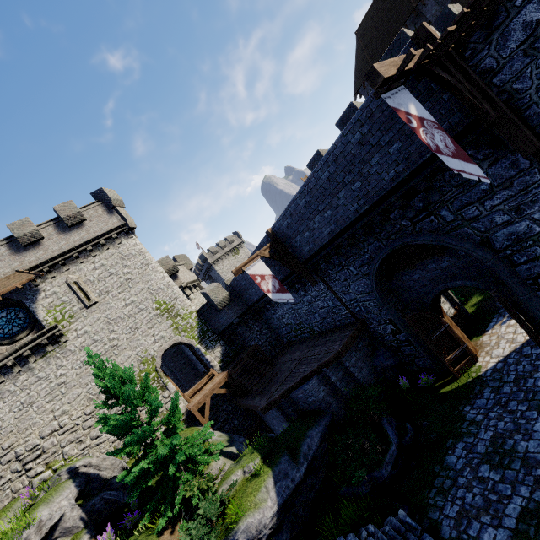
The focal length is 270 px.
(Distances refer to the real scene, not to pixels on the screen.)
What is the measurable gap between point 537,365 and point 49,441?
24233mm

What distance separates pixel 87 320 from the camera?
1911 cm

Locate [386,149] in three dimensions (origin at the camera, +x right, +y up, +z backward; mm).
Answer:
(3733, 3841, -8625)

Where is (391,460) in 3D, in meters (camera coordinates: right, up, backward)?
(4.45, -6.94, -9.84)

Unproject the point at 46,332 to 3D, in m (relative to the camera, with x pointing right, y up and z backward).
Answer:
(-14.54, -4.04, -17.59)

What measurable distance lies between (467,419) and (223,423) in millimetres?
14960

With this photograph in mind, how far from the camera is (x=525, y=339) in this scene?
1123 cm

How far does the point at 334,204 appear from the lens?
11.2 m

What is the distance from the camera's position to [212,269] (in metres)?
59.7

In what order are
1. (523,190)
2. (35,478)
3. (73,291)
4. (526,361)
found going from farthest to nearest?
(73,291) > (35,478) > (526,361) > (523,190)

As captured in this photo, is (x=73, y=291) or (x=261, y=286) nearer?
(x=261, y=286)

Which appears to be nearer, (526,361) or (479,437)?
(479,437)

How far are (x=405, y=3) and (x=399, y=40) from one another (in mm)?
26238

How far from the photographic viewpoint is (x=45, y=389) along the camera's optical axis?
55.5 feet

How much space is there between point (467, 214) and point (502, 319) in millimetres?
8007

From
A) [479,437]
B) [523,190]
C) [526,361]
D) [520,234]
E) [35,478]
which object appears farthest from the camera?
[35,478]

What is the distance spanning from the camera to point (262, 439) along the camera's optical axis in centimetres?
1303

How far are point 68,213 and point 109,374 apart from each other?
14.7m

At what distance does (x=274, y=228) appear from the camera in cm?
1466

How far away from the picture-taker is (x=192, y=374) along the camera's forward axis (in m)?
27.4

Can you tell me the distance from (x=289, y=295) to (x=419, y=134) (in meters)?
9.35

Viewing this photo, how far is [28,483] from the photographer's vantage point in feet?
48.1
